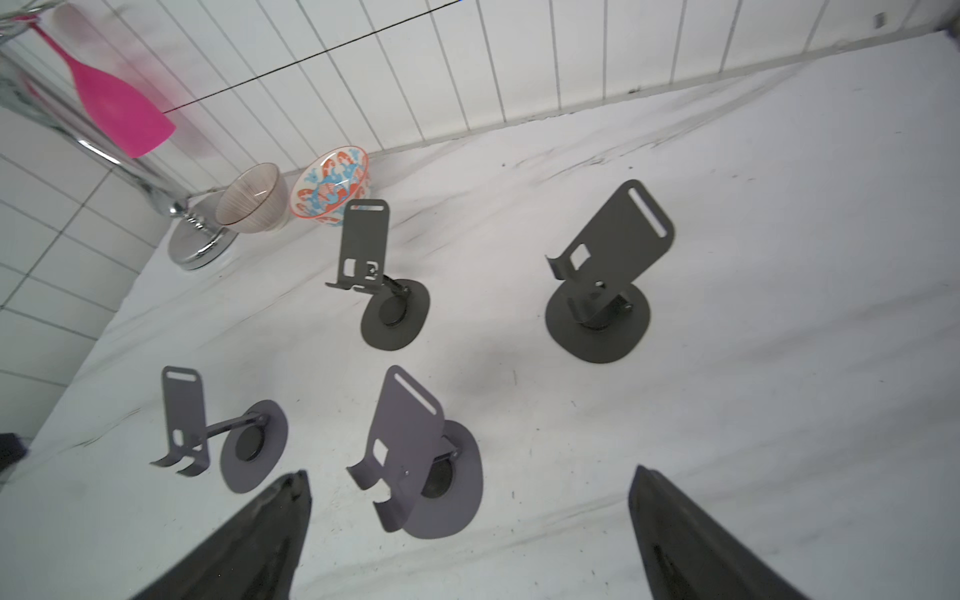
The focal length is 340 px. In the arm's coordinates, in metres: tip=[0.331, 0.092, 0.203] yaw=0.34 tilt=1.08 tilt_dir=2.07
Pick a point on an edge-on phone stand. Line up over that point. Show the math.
Edge-on phone stand: pixel (598, 309)
Going straight down, the gripper lands at: (541, 522)
Offset right in the image ≈ 0.061 m
Offset up in the image ≈ 0.116 m
Image right, in the arm's axes = (cos(yaw), sin(yaw)) = (cos(0.34), sin(0.34)) = (0.943, 0.333)
Image up, in the arm's axes = (-sin(yaw), cos(yaw)) = (-0.333, 0.943)
Move = offset right × image right + offset up × image up = 0.061 × (0.943, 0.333) + 0.116 × (-0.333, 0.943) = (0.019, 0.130) m
New position = tip + move = (0.331, 0.092) + (0.019, 0.130) = (0.350, 0.222) m
Length of the move = √(0.019² + 0.130²) = 0.131 m
Lined up to begin with (within 0.02 m)? 0.131 ≥ 0.02, so no
